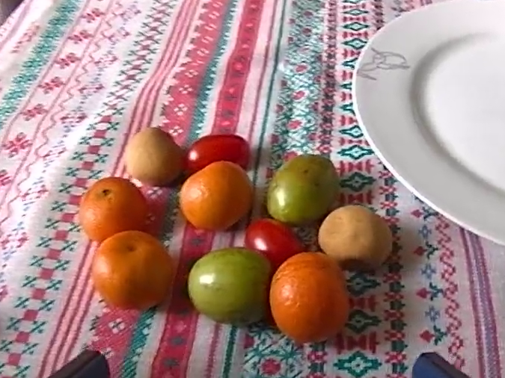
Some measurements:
Operator: Relative to the orange at (x=133, y=267), is the small tan fruit at (x=353, y=234) on the left or the right in the image? Return JSON.
Robot: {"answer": "right"}
Operator: Is the width of the orange at (x=133, y=267) shorter than 15 mm? Return JSON.
Robot: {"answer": false}
